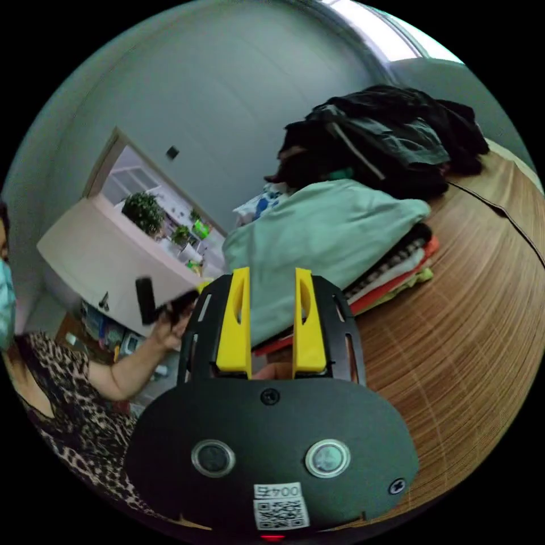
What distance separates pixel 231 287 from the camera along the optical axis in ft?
0.315

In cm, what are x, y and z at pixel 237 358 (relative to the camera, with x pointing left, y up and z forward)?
(1.5, -3.5, 6.2)

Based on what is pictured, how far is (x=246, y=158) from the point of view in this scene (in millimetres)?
1305

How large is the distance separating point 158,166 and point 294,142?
144.4cm

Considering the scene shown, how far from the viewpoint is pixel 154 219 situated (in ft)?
7.295

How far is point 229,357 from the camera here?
0.062 m

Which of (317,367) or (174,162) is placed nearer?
(317,367)

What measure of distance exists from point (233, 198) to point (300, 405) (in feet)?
5.904

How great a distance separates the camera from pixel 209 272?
294.9 centimetres

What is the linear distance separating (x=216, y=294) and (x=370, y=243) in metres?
0.198

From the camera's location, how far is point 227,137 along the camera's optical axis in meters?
1.130

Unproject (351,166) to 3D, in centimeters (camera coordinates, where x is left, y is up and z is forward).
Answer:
(-27.7, 39.1, 44.3)

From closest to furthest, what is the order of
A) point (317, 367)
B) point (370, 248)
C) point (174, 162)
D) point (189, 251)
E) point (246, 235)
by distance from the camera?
point (317, 367) → point (370, 248) → point (246, 235) → point (174, 162) → point (189, 251)

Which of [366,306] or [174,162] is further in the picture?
[174,162]

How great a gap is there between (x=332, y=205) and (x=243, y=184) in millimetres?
1530

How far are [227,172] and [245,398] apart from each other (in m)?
1.767

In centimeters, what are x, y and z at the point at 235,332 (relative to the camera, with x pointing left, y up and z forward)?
(1.8, -2.7, 7.2)

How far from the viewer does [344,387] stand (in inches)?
1.79

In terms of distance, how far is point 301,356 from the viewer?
0.064m

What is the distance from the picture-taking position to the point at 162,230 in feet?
8.206

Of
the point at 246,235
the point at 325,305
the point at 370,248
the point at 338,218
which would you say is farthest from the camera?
the point at 246,235

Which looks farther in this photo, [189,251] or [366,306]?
[189,251]

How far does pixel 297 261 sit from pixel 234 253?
0.163 meters
